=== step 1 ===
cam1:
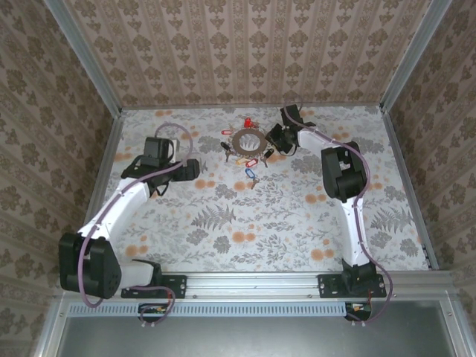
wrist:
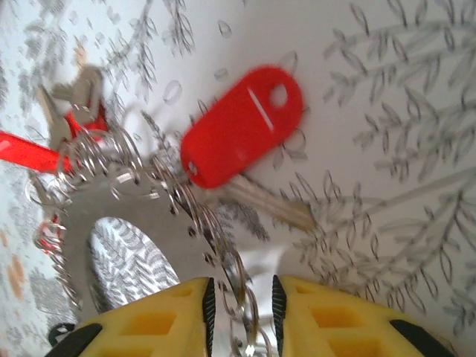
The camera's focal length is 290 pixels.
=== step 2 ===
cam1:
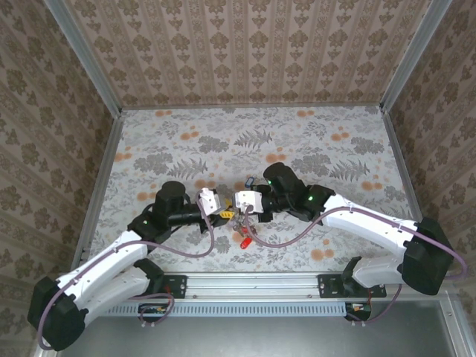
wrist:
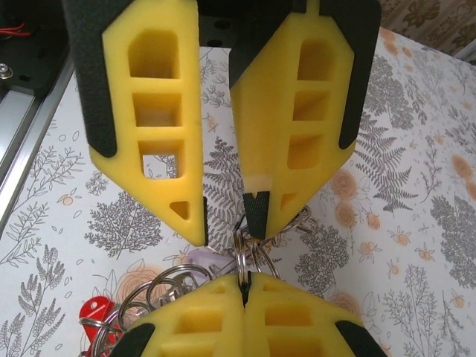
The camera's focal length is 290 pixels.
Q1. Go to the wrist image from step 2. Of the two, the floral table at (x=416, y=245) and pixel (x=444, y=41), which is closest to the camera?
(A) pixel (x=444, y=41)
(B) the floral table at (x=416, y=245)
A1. (B) the floral table at (x=416, y=245)

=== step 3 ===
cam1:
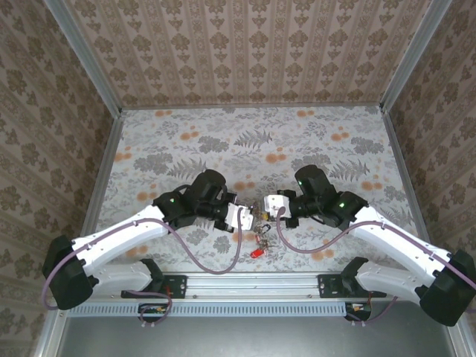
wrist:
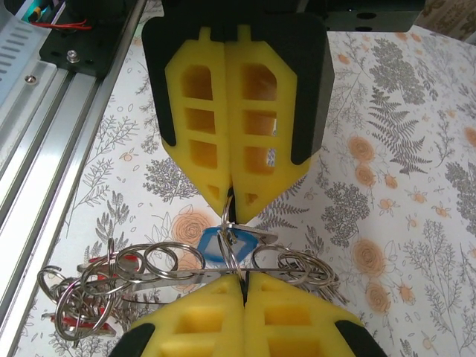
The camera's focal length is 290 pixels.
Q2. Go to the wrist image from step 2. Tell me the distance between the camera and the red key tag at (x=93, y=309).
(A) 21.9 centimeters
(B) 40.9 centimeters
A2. (A) 21.9 centimeters

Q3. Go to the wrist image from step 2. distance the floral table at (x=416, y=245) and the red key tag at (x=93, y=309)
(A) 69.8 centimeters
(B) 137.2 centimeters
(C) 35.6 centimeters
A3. (C) 35.6 centimeters

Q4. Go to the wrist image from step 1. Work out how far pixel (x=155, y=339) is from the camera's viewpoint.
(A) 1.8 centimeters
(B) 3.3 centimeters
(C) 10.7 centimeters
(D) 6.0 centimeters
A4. (D) 6.0 centimeters

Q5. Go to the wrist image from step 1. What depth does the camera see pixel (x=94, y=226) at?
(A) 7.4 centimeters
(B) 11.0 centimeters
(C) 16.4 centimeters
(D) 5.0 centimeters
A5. (C) 16.4 centimeters

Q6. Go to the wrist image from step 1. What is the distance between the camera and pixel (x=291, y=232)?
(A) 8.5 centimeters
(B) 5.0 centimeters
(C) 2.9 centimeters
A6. (A) 8.5 centimeters

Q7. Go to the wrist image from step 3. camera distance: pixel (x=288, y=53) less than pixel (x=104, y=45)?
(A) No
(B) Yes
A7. (B) Yes

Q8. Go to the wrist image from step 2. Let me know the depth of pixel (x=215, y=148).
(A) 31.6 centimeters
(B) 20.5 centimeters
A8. (A) 31.6 centimeters

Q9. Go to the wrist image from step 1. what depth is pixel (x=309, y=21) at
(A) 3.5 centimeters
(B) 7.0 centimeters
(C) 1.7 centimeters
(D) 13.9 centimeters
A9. (B) 7.0 centimeters

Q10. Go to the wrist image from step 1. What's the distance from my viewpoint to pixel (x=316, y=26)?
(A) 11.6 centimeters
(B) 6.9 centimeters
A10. (B) 6.9 centimeters

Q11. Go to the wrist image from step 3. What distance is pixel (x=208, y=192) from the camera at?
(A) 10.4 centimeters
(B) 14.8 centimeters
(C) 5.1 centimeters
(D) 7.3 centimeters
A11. (A) 10.4 centimeters

